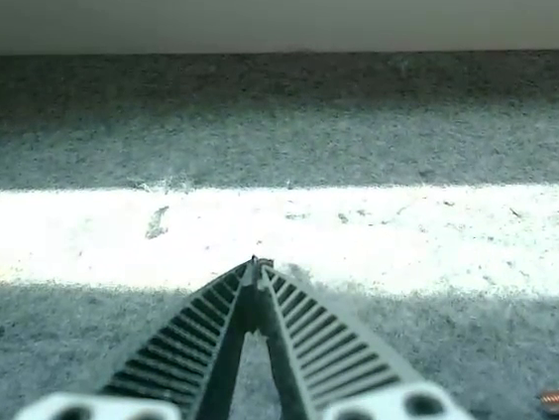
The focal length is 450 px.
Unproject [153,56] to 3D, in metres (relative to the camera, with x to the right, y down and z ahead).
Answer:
(-0.121, -0.148, 0.429)

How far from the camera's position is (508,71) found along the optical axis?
40.7 centimetres

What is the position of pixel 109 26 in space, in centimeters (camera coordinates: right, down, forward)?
(-15.7, -17.0, 41.4)

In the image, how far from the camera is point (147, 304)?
0.801ft

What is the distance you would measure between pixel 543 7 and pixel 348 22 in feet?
0.590

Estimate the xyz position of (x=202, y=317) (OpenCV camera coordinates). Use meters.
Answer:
(-0.018, 0.025, 0.104)

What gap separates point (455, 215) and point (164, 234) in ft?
0.607

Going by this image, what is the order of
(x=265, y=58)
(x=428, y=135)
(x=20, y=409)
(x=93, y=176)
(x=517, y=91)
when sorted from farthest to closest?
(x=265, y=58)
(x=517, y=91)
(x=428, y=135)
(x=93, y=176)
(x=20, y=409)

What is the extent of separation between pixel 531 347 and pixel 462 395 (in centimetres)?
4.8

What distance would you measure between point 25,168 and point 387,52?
33.2cm

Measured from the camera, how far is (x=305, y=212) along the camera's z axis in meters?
0.290

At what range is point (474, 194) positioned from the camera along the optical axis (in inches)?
11.83

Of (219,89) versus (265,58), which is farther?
(265,58)

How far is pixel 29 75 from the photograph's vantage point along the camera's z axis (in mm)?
407

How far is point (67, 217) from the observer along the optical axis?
0.288 m

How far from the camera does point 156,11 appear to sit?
1.327ft

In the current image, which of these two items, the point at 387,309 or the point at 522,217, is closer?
the point at 387,309

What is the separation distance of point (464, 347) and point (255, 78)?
0.922ft

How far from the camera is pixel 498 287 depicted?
0.820ft

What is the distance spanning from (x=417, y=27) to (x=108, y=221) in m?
0.327

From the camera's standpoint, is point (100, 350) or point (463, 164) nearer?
point (100, 350)

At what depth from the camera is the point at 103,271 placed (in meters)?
0.259

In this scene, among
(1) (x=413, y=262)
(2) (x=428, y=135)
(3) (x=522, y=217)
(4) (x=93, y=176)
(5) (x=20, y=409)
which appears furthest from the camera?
(2) (x=428, y=135)
